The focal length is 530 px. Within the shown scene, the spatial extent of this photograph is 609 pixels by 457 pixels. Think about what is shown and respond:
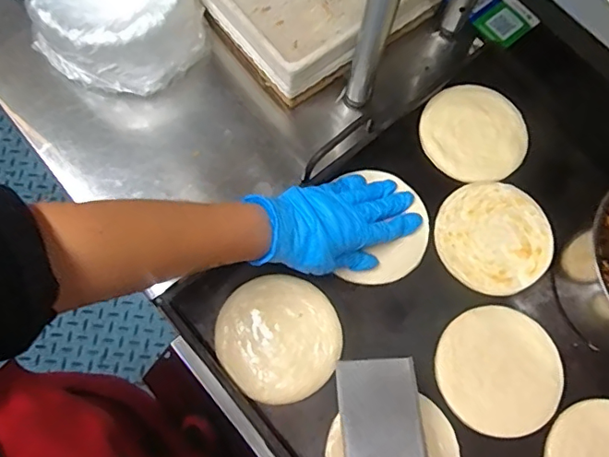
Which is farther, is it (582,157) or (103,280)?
(582,157)

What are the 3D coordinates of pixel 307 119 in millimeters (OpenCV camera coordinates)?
(4, -130, 625)

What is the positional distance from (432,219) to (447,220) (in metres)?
0.017

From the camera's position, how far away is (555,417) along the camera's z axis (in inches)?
20.47

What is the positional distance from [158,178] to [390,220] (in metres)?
0.268

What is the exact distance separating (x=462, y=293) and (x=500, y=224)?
0.088 m

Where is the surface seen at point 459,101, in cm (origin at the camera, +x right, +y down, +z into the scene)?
(18.2, -14.9, 61.6)

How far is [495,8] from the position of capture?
39.88 inches

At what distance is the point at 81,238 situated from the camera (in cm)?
34.0

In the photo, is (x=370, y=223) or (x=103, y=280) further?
(x=370, y=223)

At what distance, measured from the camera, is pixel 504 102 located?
62.1cm

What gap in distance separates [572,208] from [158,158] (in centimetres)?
47.2

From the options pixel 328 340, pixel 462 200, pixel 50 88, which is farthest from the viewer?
pixel 50 88

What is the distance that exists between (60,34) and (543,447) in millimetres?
646

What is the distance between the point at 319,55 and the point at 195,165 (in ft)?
0.613

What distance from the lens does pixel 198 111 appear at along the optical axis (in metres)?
0.630

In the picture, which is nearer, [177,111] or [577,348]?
[577,348]

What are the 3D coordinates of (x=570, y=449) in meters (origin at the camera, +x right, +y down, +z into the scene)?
(0.261, 0.217, 0.515)

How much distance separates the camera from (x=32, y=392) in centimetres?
30.7

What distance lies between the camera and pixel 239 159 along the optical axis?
1.994 ft

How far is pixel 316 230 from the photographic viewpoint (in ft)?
1.566

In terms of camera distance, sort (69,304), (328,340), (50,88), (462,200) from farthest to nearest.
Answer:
(50,88) → (462,200) → (328,340) → (69,304)

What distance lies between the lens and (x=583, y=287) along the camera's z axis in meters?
0.542
